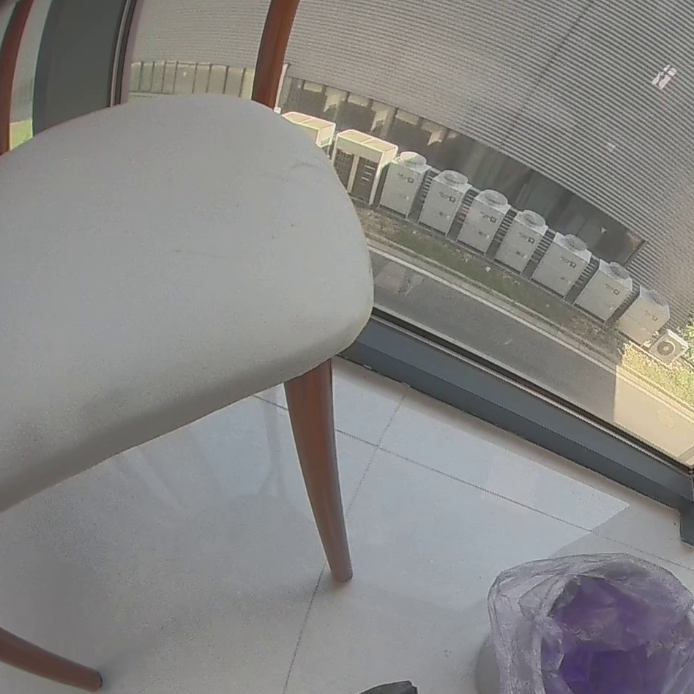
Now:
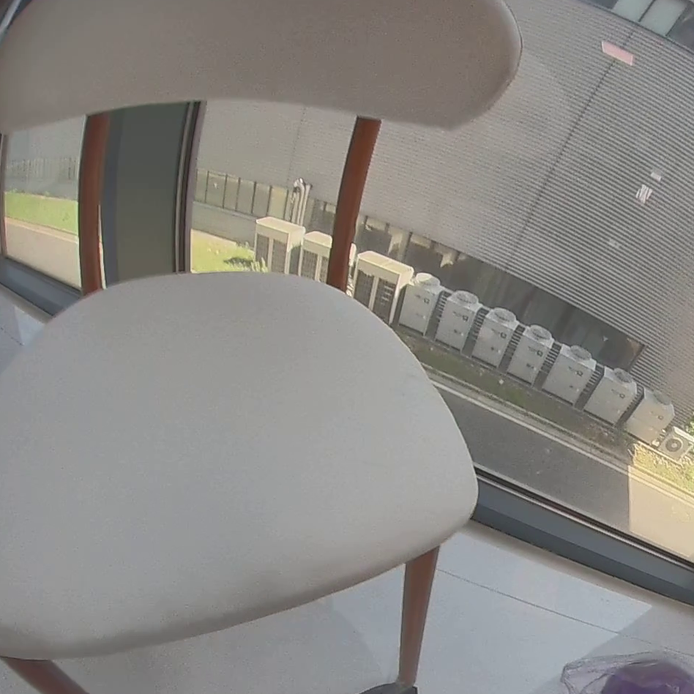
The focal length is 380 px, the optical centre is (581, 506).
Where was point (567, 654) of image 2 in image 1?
[529, 550]
